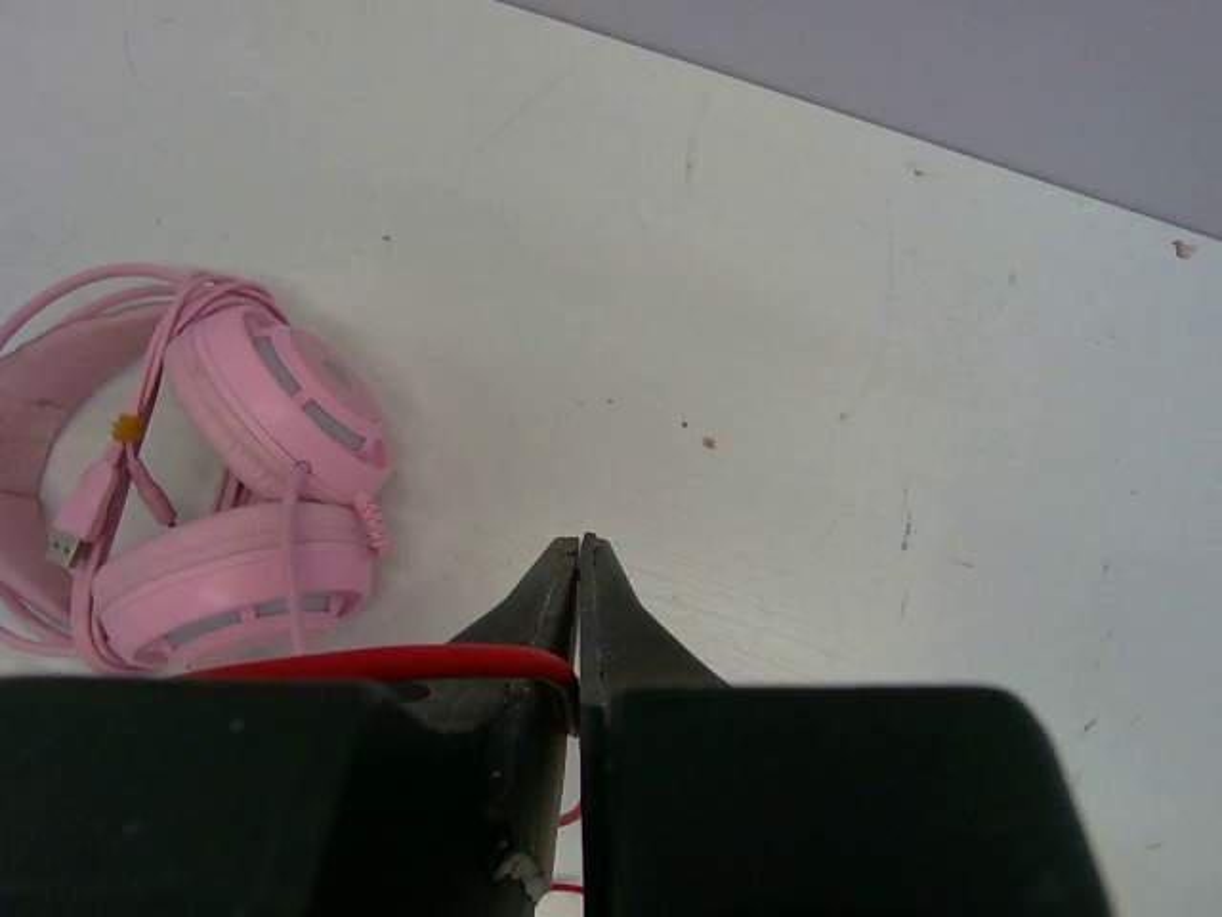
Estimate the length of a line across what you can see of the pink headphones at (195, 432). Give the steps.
Actual size ≈ 16.4 cm
Endpoints: (195, 274), (195, 663)
Apparent size = 663 − 274 = 389 px
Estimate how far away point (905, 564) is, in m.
0.383
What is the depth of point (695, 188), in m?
0.423
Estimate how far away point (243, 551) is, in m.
0.274
